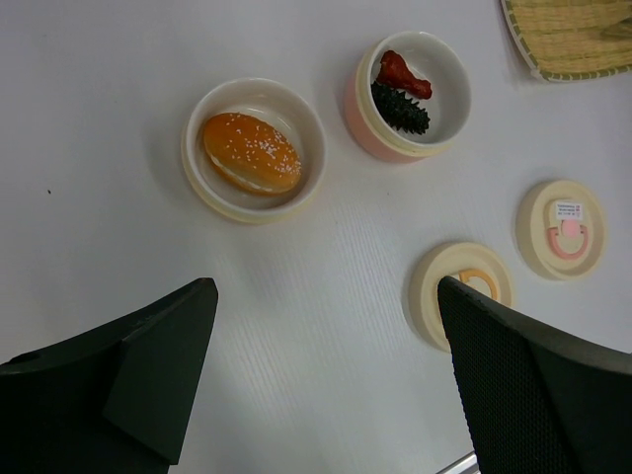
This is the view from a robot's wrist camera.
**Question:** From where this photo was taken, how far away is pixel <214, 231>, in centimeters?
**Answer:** Somewhere near 33.2 centimeters.

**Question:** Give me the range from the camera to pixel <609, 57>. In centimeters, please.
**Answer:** Roughly 48.2 centimeters.

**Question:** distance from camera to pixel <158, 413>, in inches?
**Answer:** Somewhere near 4.0 inches.

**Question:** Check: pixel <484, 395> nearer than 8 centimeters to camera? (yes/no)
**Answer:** no

